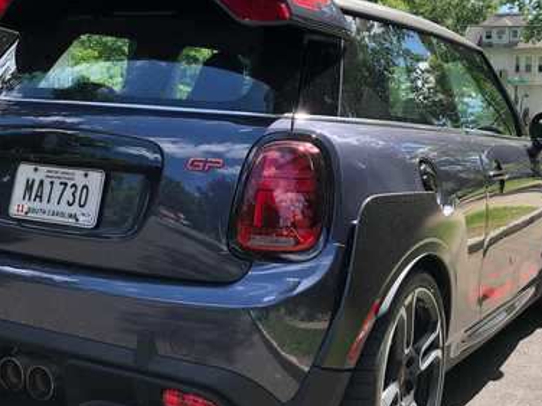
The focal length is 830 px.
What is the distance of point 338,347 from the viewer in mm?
2489

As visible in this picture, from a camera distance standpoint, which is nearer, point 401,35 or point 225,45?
point 225,45

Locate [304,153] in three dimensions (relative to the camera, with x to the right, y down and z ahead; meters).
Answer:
(0.10, -0.15, 2.48)

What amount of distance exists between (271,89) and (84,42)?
831mm

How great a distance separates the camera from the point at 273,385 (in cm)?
239

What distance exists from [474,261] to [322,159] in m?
1.22

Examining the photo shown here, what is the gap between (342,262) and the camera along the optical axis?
8.08 feet

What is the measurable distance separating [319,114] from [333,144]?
0.17 metres

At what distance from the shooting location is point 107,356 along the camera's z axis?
2445 mm

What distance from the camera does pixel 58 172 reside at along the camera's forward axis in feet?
8.75

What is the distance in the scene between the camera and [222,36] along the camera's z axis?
2.76 meters

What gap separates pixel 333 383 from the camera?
2.50 meters

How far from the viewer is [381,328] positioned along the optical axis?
8.68ft

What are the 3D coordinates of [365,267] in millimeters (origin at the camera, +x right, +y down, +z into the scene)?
(288, 195, 2542)

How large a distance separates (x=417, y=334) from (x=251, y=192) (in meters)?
0.98

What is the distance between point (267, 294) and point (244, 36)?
0.90m

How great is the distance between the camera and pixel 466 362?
4.55 metres

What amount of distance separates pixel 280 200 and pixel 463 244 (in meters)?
1.12

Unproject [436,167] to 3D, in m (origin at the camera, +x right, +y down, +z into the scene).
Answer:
(0.62, -0.13, 3.10)

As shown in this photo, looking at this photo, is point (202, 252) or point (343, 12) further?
point (343, 12)
